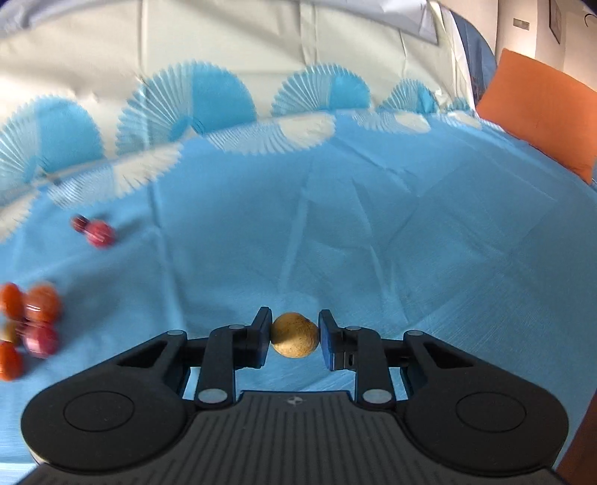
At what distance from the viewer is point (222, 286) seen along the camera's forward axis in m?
0.216

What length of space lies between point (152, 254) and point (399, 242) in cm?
23.9

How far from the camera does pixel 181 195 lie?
1.051ft

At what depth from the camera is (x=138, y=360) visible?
72 millimetres

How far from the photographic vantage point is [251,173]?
0.360m

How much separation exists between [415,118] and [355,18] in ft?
0.961

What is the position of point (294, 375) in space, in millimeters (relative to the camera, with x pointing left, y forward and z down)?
(1, 160, 77)

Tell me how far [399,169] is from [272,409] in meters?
0.396

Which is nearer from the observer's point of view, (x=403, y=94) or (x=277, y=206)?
(x=277, y=206)

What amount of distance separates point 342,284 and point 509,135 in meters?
0.885

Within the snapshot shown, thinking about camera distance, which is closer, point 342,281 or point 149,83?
point 342,281

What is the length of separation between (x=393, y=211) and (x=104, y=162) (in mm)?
468

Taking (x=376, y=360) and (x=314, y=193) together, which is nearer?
(x=376, y=360)

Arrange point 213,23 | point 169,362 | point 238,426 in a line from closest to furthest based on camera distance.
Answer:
point 238,426, point 169,362, point 213,23

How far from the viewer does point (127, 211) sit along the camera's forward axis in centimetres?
29.7

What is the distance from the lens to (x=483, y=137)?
0.579 m

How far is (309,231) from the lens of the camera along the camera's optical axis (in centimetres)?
27.0

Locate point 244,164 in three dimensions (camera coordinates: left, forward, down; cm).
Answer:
(7.4, 37.9, -12.1)

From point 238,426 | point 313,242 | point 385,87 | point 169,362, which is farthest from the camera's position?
point 385,87

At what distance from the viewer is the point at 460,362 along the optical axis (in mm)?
69

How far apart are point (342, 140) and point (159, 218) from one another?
1.083ft

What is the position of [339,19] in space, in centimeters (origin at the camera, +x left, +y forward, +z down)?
(-9.7, 46.5, -51.7)

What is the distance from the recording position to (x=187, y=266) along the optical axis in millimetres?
233
